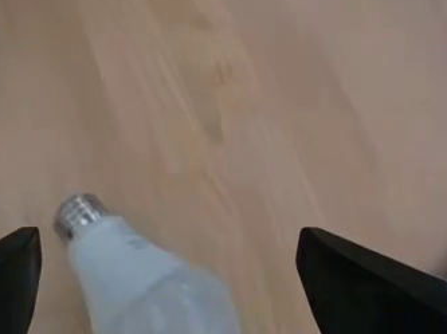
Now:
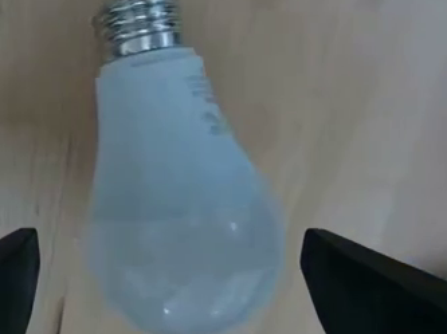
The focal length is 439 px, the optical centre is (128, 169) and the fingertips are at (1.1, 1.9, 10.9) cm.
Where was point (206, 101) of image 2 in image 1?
[128, 235]
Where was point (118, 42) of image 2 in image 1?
[69, 229]
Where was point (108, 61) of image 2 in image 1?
[68, 242]
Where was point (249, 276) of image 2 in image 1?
[211, 330]
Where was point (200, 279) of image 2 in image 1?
out of view
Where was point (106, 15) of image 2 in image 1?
[59, 221]
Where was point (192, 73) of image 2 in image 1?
[113, 223]
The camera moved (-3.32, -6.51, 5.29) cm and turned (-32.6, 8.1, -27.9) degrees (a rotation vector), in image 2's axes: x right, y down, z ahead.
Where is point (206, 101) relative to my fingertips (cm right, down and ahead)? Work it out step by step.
Match in image 1: (128, 235)
Lens distortion: small
Corrected for the turn = (128, 235) rotated by (32.6, -8.1, 27.9) degrees = (95, -43)
Parallax in y = -43 - 101 = -144 px
Pixels from centre = -43 - 169 = -212 px
Depth = (focal length * move down - pixels from centre * move ahead) / parallax = (439 * (-6.51) - (-212) * 5.29) / (-144) = (-2857.89 - (-1121.48)) / (-144) = -1736.41 / (-144) = 12.1 cm
Right of the camera = (x - centre x) * depth / focal length = (206 - 128) * 12.1 / 439 = 2.1 cm
Down from the camera = (y - centre y) * depth / focal length = (101 - 169) * 12.1 / 439 = -1.9 cm
From the fingertips = (right, down, depth) - fingertips = (2.1, -1.9, 12.1) - (1.1, 1.9, 10.9) = (1.0, -3.8, 1.2) cm
Is that point where the fingertips would close? no
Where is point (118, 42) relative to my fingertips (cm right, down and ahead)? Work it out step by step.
Match in image 1: (69, 229)
Lens distortion: small
Corrected for the turn = (69, 229) rotated by (32.6, -8.1, 27.9) degrees = (37, -85)
Parallax in y = -85 - 42 = -127 px
Pixels from centre = -85 - 169 = -254 px
Depth = (focal length * move down - pixels from centre * move ahead) / parallax = (439 * (-6.51) - (-254) * 5.29) / (-127) = (-2857.89 - (-1343.66)) / (-127) = -1514.23 / (-127) = 11.9 cm
Right of the camera = (x - centre x) * depth / focal length = (118 - 128) * 11.9 / 439 = -0.3 cm
Down from the camera = (y - centre y) * depth / focal length = (42 - 169) * 11.9 / 439 = -3.4 cm
From the fingertips = (right, down, depth) - fingertips = (-0.3, -3.4, 11.9) - (1.1, 1.9, 10.9) = (-1.4, -5.3, 1.0) cm
Is that point where the fingertips would close? no
